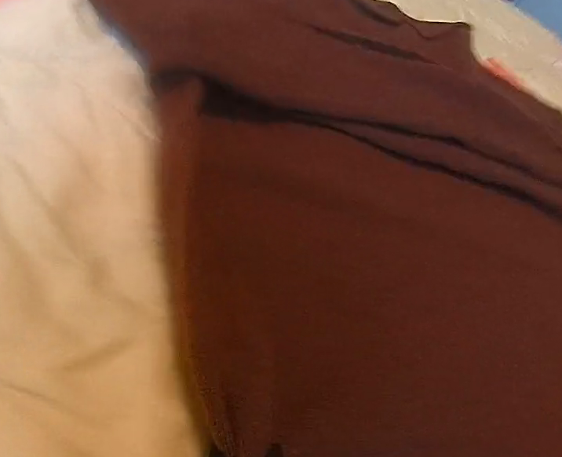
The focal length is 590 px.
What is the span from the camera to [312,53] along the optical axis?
319 millimetres

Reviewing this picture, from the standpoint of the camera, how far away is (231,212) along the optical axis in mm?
206

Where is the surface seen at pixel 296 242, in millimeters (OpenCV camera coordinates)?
(5, 5, 206)

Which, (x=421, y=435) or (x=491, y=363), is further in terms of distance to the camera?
(x=491, y=363)

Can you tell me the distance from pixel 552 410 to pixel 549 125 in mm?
298

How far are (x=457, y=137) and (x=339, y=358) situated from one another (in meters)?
0.199

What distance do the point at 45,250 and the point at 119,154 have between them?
56 millimetres

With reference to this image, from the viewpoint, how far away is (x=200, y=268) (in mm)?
183

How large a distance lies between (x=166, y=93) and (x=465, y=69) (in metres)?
0.284

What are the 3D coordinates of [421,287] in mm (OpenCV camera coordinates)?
(53, 21, 217)

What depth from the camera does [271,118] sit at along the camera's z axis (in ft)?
0.865

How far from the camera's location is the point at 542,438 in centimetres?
19.2

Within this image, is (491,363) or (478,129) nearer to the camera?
(491,363)

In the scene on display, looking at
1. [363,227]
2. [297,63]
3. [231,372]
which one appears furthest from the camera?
[297,63]

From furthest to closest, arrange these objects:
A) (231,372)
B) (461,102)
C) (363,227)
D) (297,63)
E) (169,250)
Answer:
1. (461,102)
2. (297,63)
3. (363,227)
4. (169,250)
5. (231,372)

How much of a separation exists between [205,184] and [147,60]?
0.250 ft

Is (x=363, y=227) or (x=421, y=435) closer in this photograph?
(x=421, y=435)

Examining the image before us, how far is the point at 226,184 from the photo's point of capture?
21.5cm

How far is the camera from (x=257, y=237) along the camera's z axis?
20.0cm

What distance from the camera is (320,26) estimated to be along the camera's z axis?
353 millimetres

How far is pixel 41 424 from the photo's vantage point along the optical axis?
13.7 cm

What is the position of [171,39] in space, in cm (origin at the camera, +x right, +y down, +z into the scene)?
(-4.9, -8.8, 25.8)

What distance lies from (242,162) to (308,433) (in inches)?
4.48
